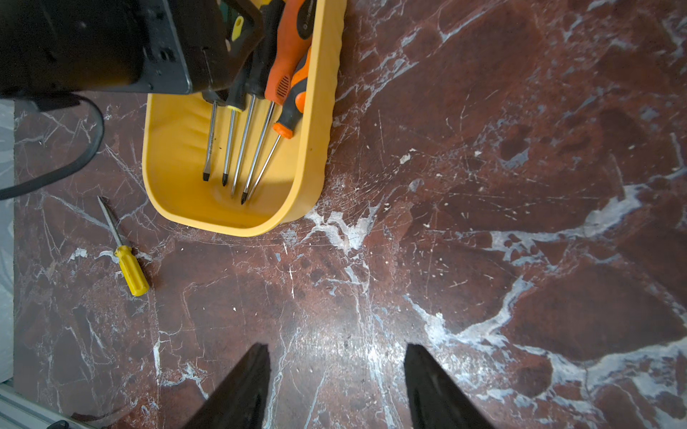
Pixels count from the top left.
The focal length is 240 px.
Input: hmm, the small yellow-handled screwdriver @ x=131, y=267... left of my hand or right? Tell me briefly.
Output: Looks like left.
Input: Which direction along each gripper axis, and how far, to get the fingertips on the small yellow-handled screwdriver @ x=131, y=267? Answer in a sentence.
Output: Shift 25.6 cm to the left, 10.1 cm down and 17.9 cm forward.
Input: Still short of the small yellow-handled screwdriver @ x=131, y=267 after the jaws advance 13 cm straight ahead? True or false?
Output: True
